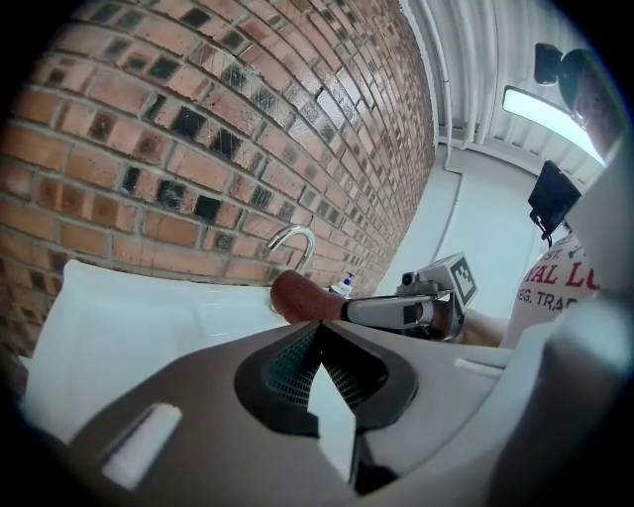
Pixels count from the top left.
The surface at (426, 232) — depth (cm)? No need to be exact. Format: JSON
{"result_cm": 133}
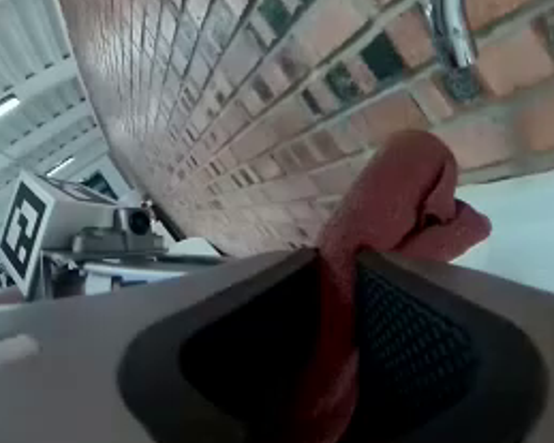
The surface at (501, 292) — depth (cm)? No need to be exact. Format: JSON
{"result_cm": 8}
